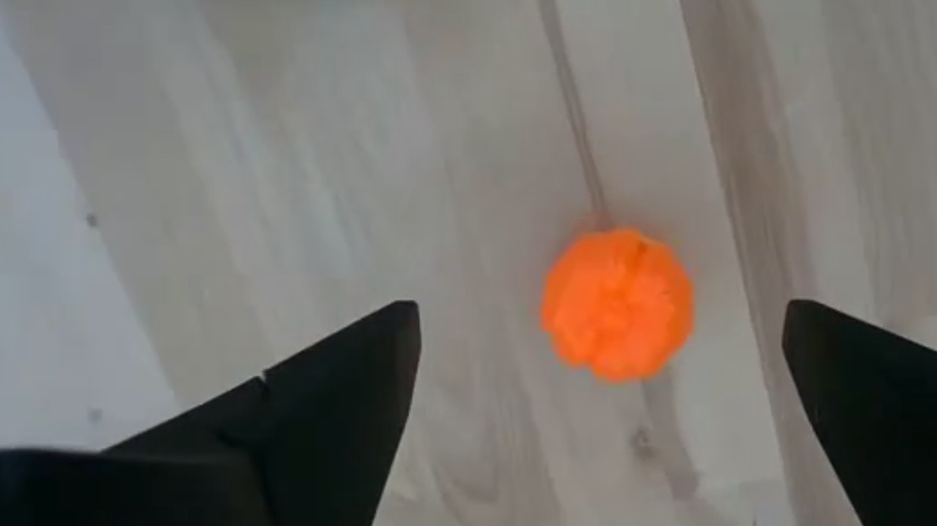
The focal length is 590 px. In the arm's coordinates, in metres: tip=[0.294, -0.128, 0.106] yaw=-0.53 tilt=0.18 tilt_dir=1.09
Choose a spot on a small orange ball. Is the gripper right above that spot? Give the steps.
Small orange ball: pixel (617, 300)
Where the gripper would land: (588, 244)
Offset right in the picture ~ 0.008 m
Offset up in the picture ~ -0.016 m
Picture right, in the arm's axes = (cos(yaw), sin(yaw)) = (cos(-0.53), sin(-0.53)) = (0.863, -0.506)
Picture up, in the arm's axes = (-sin(yaw), cos(yaw)) = (0.506, 0.863)
Move = offset right * picture right + offset up * picture up = 0.008 * (0.863, -0.506) + (-0.016) * (0.506, 0.863) = (-0.001, -0.018) m
Target = tip + move = (0.294, -0.128) + (-0.001, -0.018) = (0.293, -0.146) m
Length of the move = sqrt((-0.001)**2 + (-0.018)**2) = 0.018 m
Lined up (within 0.02 m)? 0.018 < 0.02, so yes
